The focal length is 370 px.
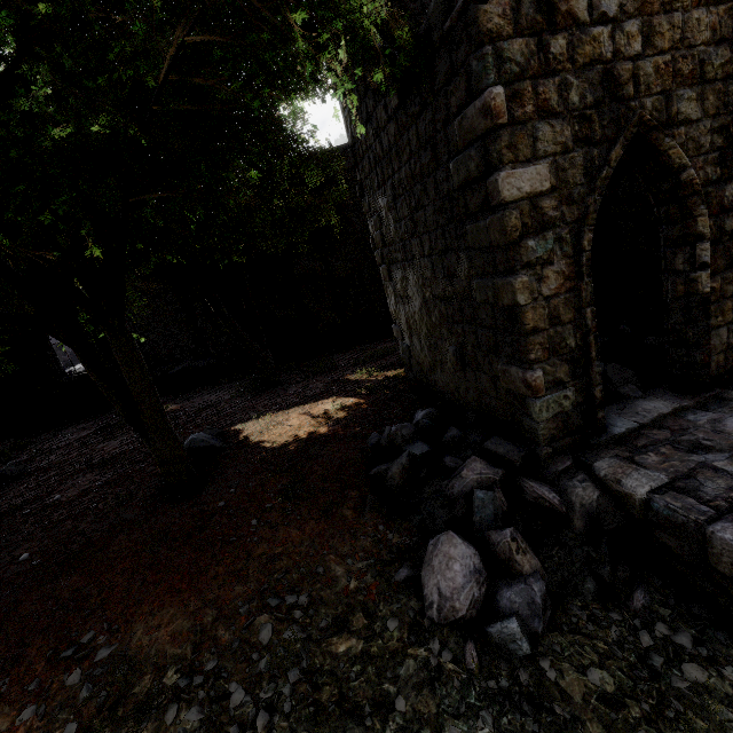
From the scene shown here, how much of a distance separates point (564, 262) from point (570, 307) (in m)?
0.60

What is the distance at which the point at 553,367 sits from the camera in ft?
16.5

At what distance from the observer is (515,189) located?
4344 mm

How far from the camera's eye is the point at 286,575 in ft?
16.1

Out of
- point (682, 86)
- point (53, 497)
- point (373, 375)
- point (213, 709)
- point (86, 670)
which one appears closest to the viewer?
point (213, 709)

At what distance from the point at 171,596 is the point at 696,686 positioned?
5.79m

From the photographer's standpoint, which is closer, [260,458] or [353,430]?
[260,458]

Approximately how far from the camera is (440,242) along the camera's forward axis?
20.6 ft

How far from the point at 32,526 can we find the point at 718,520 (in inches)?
408

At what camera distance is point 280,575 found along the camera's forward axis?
4.88 metres

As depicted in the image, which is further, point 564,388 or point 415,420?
point 415,420

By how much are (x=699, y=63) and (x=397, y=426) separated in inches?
251

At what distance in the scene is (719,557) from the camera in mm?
3627

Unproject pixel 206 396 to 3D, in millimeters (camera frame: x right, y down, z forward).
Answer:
(-6124, 1163, 14047)

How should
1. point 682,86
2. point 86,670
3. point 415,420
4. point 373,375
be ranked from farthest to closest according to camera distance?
1. point 373,375
2. point 415,420
3. point 682,86
4. point 86,670

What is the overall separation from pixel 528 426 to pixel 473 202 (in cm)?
327

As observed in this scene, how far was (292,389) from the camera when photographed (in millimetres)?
12219

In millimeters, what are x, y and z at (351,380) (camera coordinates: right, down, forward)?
(-494, 457, 11703)

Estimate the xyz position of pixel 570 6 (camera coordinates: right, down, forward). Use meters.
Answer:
(2.29, -4.03, 4.10)

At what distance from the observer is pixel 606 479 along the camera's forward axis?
474 centimetres

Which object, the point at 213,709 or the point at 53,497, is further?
the point at 53,497

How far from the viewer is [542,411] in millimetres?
5074

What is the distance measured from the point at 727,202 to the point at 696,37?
83.4 inches
